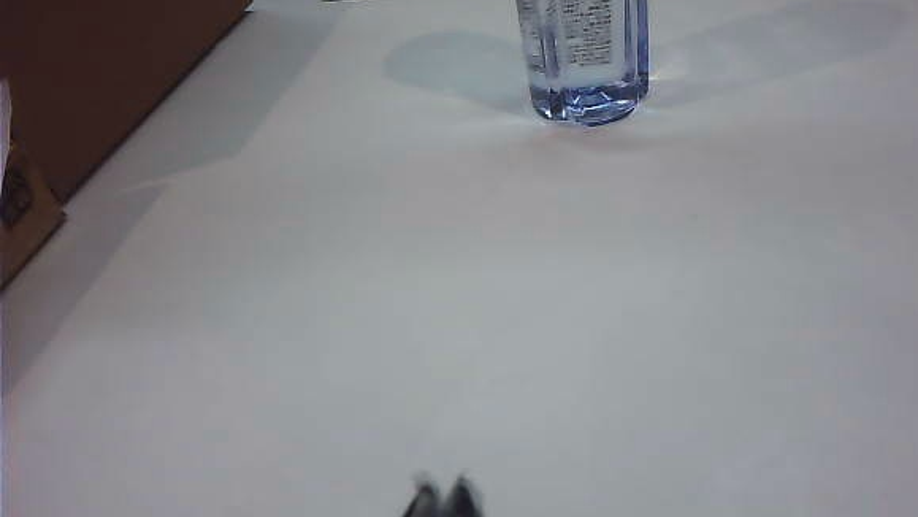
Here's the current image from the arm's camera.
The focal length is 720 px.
Give the along-axis distance from the fingertip plane to the bottle near x=579, y=0. No need to be exact. -> About 26 cm along the axis.
In the left-right direction, how far is the bottle near x=579, y=0 from the fingers? No need to be exact. -> About 3 cm right.
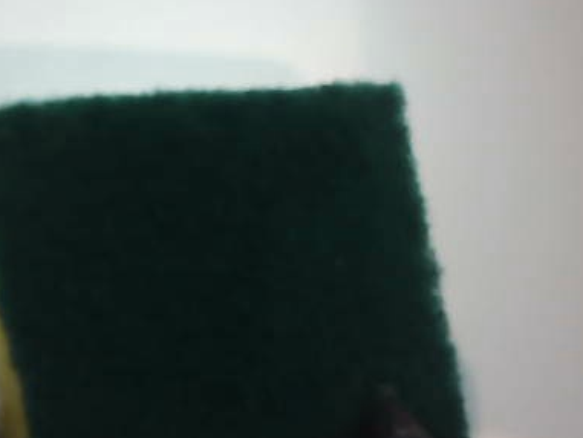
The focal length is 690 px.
Give the along-axis distance from the fingertip plane to the sponge near x=214, y=296. No need to be exact. -> About 1 cm along the axis.
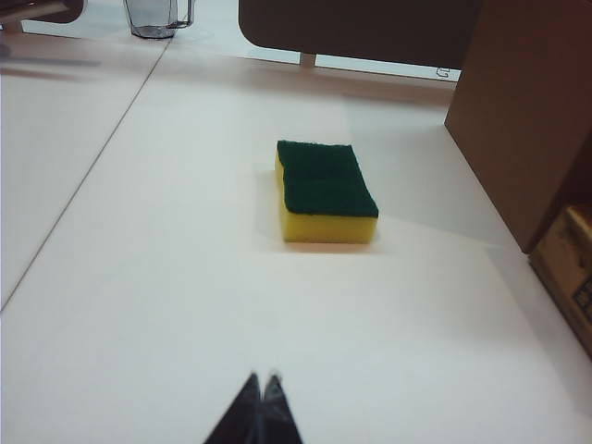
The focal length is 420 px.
Give the along-axis distance from the fingertip plane to the cardboard box near x=527, y=111. No need to be exact. -> About 28 cm along the axis.
